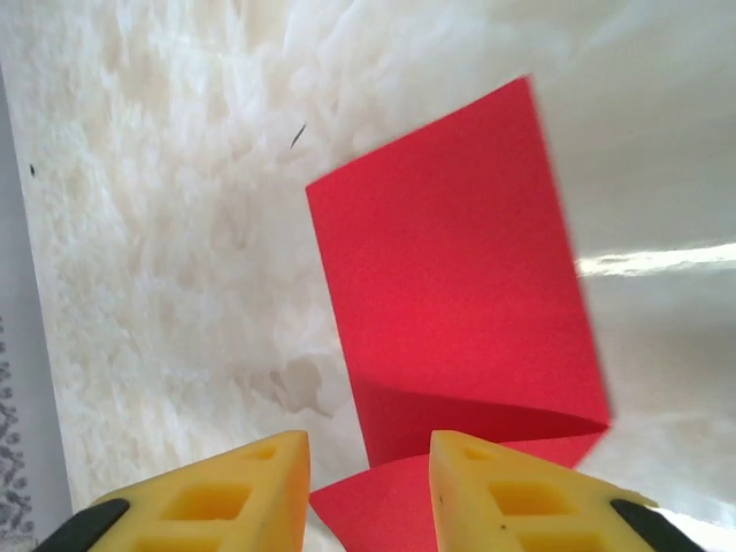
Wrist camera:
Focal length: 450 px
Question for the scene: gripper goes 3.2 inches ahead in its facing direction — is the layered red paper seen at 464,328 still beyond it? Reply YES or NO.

NO

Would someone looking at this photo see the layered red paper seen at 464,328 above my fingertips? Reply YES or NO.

YES

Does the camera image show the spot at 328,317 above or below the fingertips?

above

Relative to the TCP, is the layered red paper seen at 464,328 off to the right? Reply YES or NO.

YES

